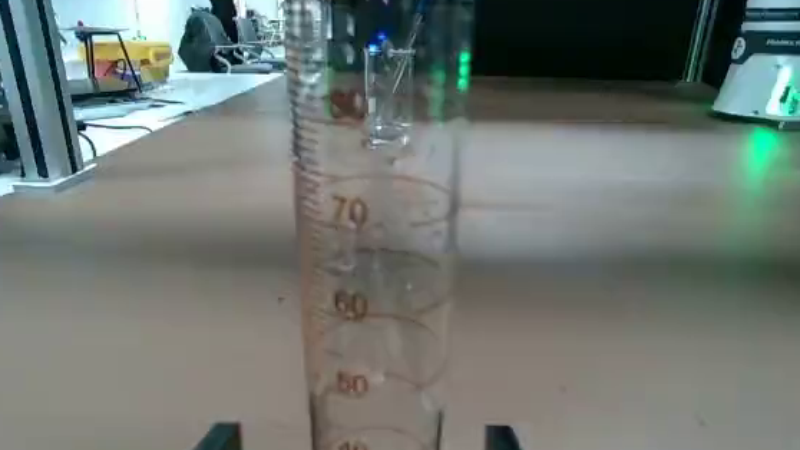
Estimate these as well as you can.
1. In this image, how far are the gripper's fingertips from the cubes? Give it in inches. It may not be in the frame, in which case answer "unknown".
unknown
2. Give a pixel on a graduated cylinder, and its distance along the optical axis in inches. It may not be in the frame, in which case answer "unknown".
(372,283), 3.9 in
